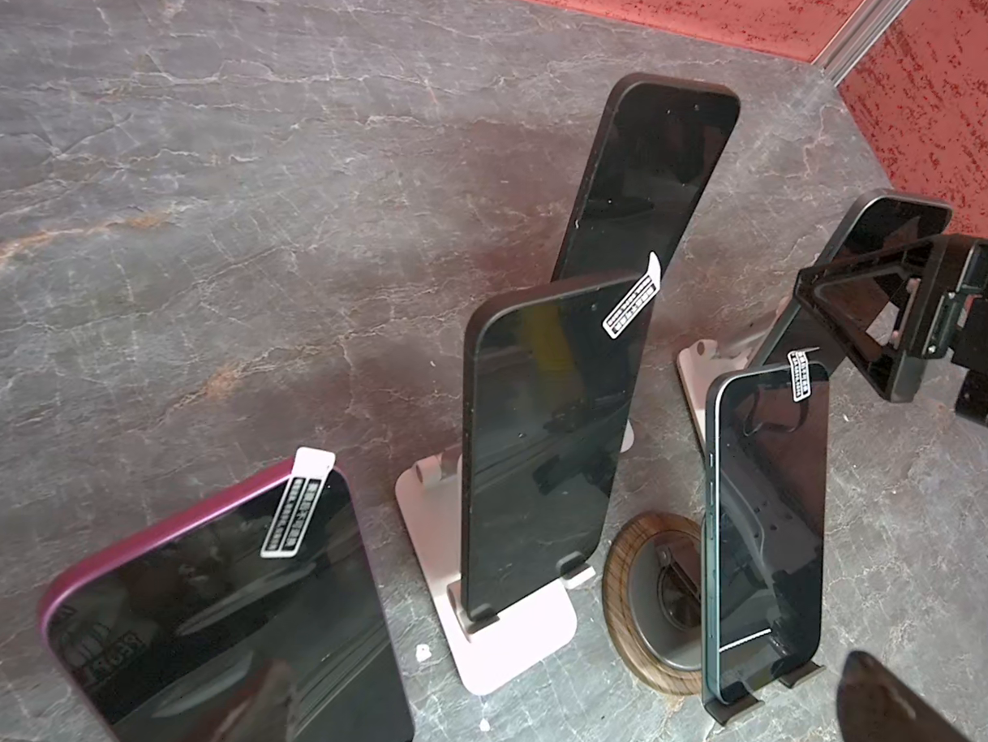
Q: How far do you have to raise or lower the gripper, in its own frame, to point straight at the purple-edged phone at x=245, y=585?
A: It's 26 millimetres down in the gripper's frame.
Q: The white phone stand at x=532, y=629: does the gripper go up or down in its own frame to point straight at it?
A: The gripper should go down.
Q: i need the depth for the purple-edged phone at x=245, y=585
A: Estimated at 148 millimetres.
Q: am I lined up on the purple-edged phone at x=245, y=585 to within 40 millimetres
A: No
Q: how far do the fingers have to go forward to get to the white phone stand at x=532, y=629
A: About 137 millimetres.
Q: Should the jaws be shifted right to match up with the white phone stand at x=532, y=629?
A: No
